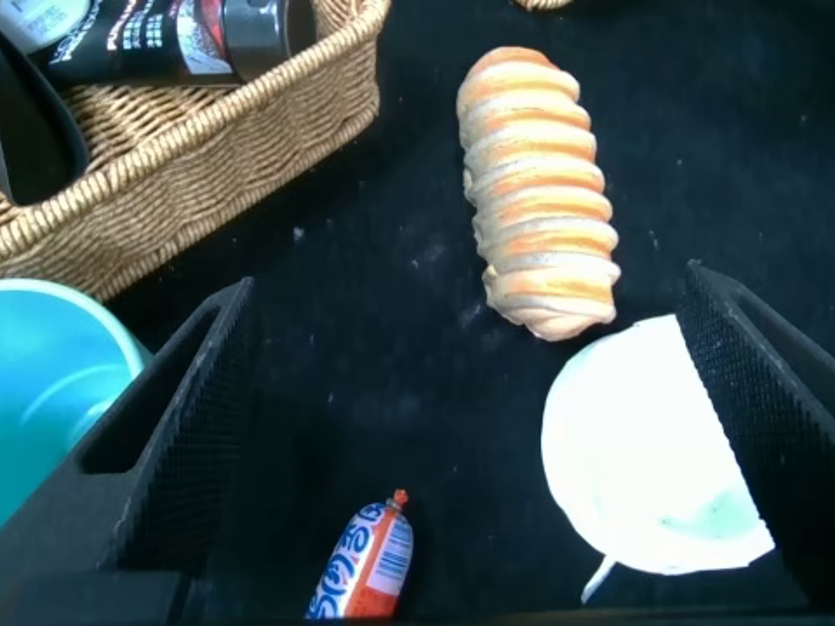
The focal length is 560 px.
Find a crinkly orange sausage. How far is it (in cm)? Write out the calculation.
Position in the image: (366, 560)
Opposite edges: (336, 546), (406, 577)
Size in pixels = √((406 − 336)² + (577 − 546)²) = 77 px
Actual size ≈ 2.7 cm
Depth = focal length × actual size / size in pixels = 560 × 2.7 / 77 = 19.6 cm
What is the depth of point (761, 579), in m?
0.227
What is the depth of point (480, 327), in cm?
25.8
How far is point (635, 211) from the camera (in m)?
0.285
